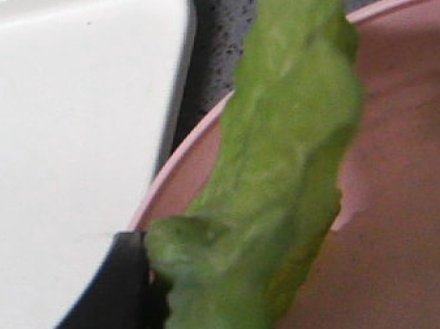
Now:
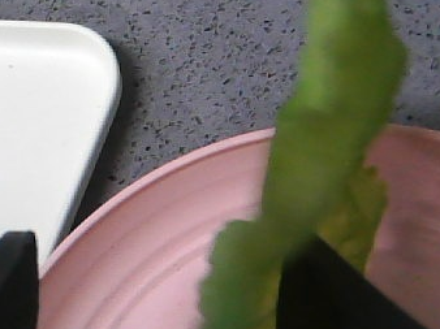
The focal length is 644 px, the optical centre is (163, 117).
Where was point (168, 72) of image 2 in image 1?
out of view
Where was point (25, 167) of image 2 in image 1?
[116, 120]
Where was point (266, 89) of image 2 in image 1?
out of view
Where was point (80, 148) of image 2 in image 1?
[164, 89]
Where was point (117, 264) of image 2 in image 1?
hidden
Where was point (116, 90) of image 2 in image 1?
[189, 20]
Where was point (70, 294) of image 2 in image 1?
hidden
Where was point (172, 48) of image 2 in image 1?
out of view
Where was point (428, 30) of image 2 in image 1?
out of view
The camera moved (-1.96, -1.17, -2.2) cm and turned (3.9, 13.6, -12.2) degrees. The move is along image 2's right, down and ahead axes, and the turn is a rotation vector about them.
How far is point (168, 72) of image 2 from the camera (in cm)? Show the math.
Match in image 1: out of view, so can't triangulate
Depth ≈ 25.0 cm
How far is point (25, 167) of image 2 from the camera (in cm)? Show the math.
Match in image 1: (116, 120)
Lens distortion: small
Corrected for the turn = (116, 120) rotated by (-3.9, -13.6, 12.2) degrees = (-47, 138)
Parallax in x = -47 − 25 = -72 px
Pixels from centre = -47 − 163 = -210 px
Depth = (focal length × move right − pixels from centre × move ahead) / parallax = (644 × (-1.96) − (-210) × (-2.2)) / (-72) = (-1262.24 − 462) / (-72) = -1724.24 / (-72) = 23.9 cm
